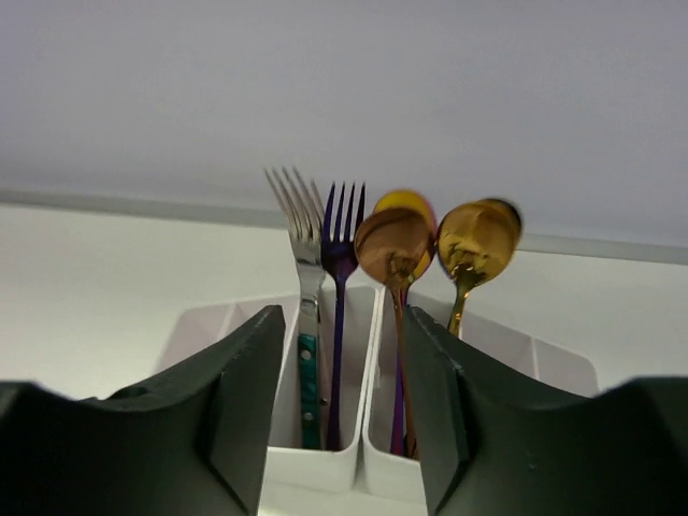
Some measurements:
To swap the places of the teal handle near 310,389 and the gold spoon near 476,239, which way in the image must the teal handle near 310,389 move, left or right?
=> right
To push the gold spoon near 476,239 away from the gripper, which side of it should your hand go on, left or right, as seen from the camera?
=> left
